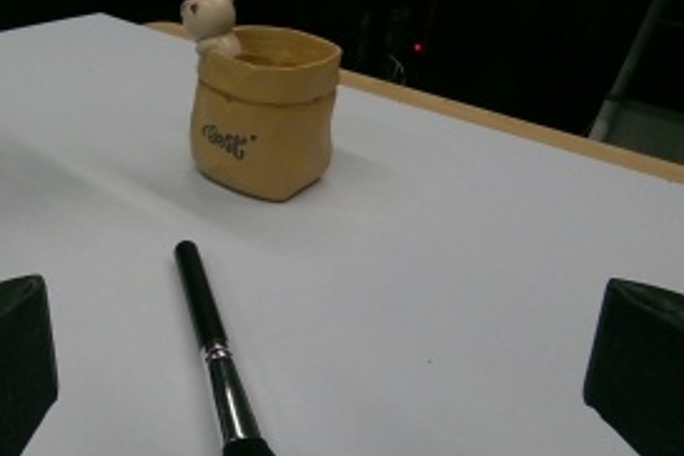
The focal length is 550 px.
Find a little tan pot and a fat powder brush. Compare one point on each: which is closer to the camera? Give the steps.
Little tan pot: at (266, 111), depth: about 27.9 cm
Fat powder brush: at (224, 387), depth: about 18.9 cm
Compare the depths: 18.9 < 27.9
Answer: fat powder brush
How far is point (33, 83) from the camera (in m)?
0.448
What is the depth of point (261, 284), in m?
0.251
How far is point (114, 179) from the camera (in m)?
0.326
